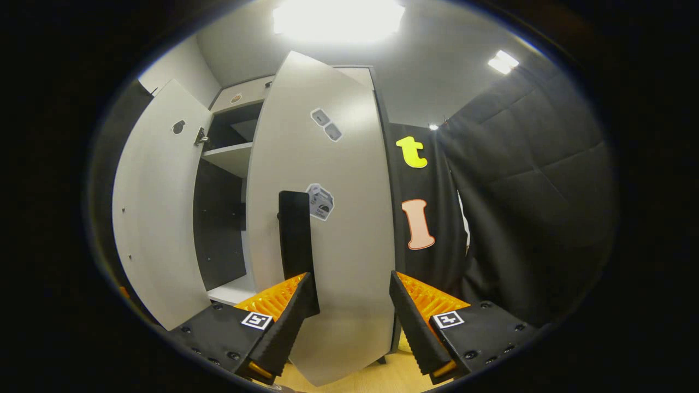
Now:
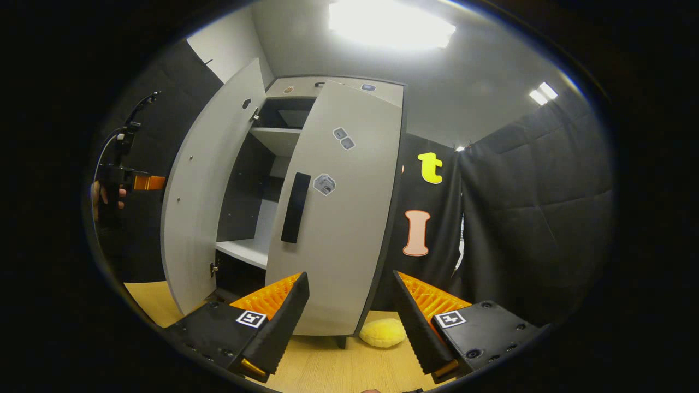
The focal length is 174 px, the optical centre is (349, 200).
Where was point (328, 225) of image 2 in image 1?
[326, 256]
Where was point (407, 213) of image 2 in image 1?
[403, 204]
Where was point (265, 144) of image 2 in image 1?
[224, 168]
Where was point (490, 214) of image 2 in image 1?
[488, 188]
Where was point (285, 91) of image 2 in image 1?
[232, 101]
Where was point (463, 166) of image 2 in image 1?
[444, 143]
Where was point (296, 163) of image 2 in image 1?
[260, 183]
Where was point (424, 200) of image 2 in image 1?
[414, 187]
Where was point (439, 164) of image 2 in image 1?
[419, 146]
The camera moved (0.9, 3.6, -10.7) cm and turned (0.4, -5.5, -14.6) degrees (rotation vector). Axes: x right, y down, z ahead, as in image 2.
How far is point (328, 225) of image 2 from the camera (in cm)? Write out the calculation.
Match in image 1: (326, 256)
Lens distortion: too large to triangulate
Estimated depth ≈ 39.7 cm
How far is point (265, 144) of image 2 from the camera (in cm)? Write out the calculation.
Match in image 1: (224, 168)
Lens distortion: too large to triangulate
Estimated depth ≈ 64.7 cm
